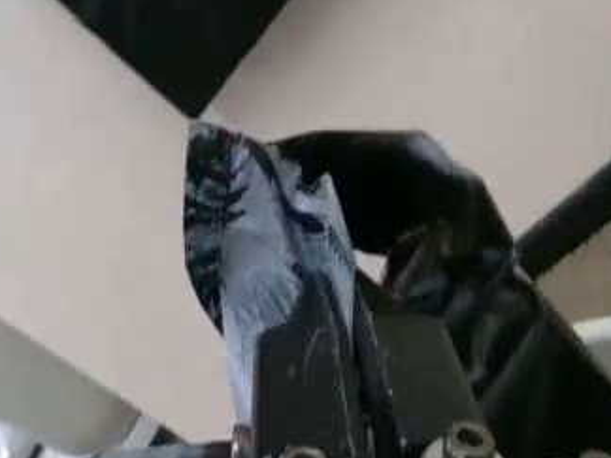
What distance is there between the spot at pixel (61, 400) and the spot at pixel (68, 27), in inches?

Approximately 29.1 in.

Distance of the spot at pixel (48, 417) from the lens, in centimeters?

Approximately 116.8 cm.

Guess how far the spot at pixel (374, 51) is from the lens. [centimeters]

Approximately 59.7 cm.

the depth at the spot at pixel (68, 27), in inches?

Approximately 22.8 in.

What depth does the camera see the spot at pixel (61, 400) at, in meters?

Approximately 1.150 m.

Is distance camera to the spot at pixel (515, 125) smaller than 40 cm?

No.

